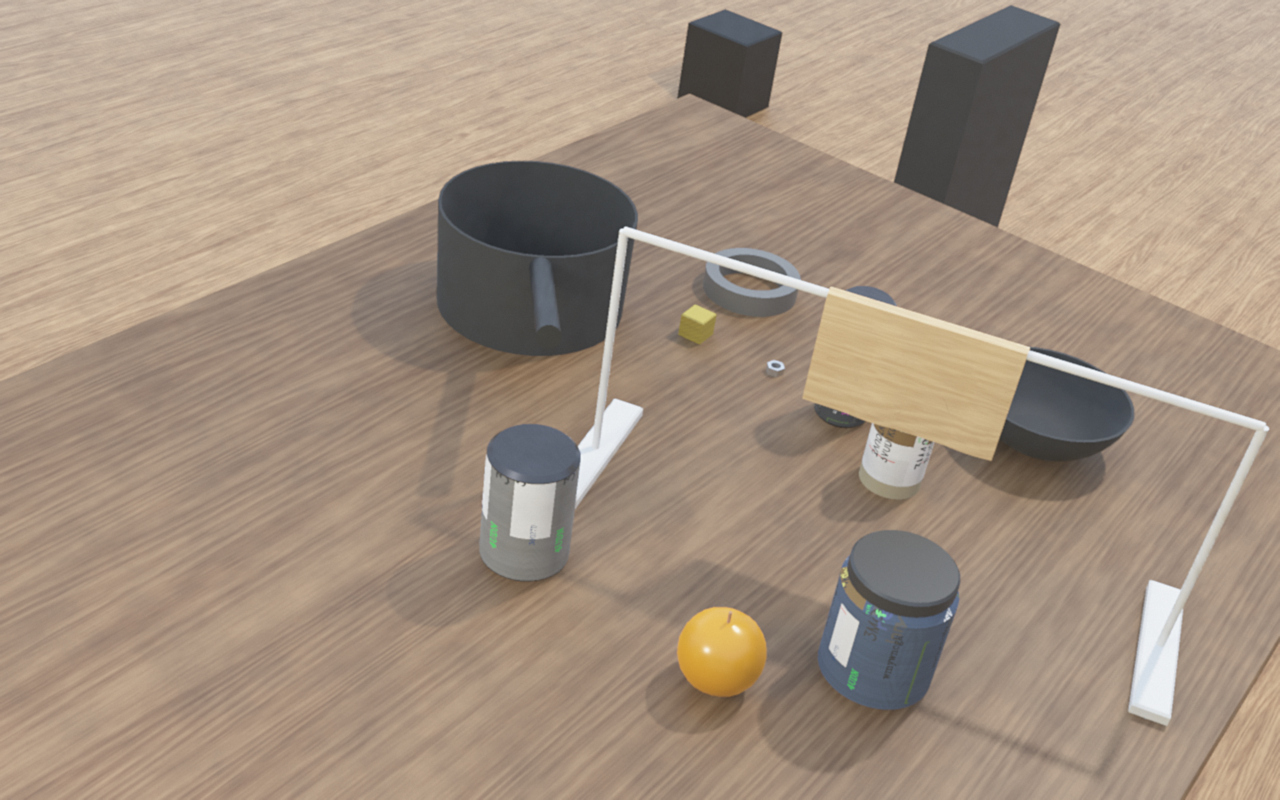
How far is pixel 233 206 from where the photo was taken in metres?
2.85

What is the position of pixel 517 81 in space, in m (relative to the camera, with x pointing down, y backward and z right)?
(-0.797, -3.526, -0.306)

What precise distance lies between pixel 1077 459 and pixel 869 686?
1.334 feet

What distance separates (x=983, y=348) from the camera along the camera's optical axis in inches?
42.08

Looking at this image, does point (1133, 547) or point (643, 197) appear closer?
point (1133, 547)

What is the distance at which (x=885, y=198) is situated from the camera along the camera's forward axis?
1778 mm

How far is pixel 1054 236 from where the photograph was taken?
10.492 feet

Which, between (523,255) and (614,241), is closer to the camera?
(523,255)

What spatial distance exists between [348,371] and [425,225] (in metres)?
0.30

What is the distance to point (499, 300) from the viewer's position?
136.3cm

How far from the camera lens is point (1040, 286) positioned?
1.64 metres

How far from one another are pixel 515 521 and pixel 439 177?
2.08 metres

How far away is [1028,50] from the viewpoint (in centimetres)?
248.3

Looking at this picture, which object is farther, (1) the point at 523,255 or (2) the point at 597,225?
(2) the point at 597,225

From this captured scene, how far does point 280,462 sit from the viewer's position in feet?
4.00

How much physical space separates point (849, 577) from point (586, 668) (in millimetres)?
210

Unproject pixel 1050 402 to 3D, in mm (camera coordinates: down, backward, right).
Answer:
(3, -1423, 414)
